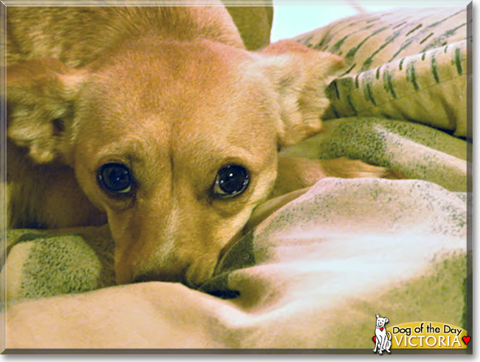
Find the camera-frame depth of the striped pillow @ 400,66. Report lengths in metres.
0.697 m
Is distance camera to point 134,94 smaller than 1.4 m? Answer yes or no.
Yes
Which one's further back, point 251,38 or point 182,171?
Point 251,38
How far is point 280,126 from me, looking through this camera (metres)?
0.723 m
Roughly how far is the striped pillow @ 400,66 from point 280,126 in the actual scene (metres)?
0.141 m
